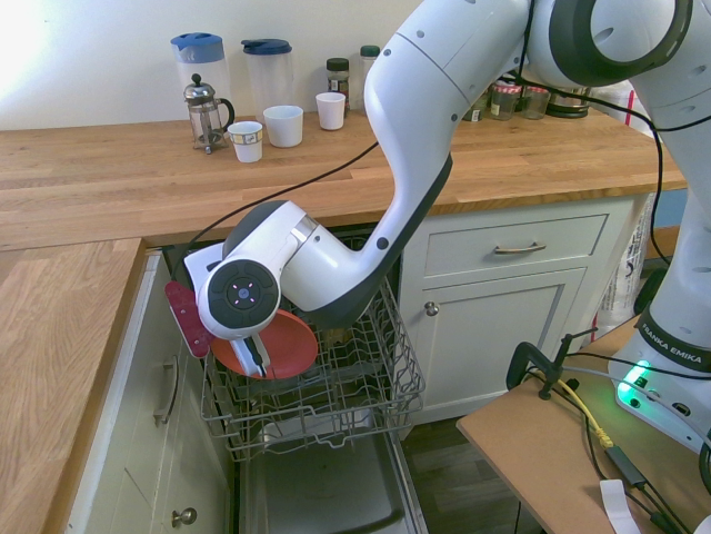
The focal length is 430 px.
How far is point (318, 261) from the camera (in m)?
0.504
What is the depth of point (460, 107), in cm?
42.2
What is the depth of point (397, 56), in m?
0.408
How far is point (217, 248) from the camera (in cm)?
58.8
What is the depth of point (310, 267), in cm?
50.2
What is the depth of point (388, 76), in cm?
41.2
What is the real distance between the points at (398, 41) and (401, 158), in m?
0.108
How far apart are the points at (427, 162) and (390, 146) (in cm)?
4.1
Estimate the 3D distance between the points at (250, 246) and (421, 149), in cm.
20.4
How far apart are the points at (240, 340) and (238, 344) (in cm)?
0.5
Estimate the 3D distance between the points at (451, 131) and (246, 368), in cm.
40.1
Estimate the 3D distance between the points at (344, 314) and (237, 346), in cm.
17.8
